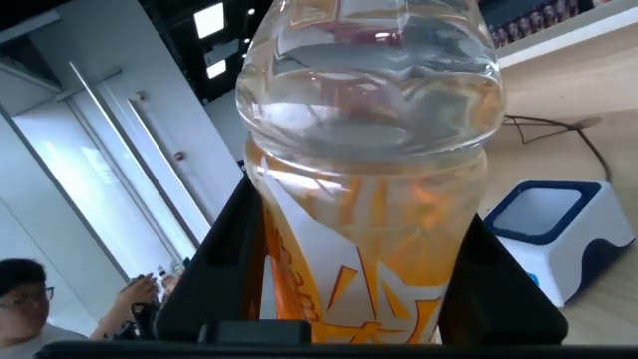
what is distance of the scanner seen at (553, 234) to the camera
29.7 cm
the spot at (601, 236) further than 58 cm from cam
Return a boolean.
false
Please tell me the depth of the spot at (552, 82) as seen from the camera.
63.8 cm
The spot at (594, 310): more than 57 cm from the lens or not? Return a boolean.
false
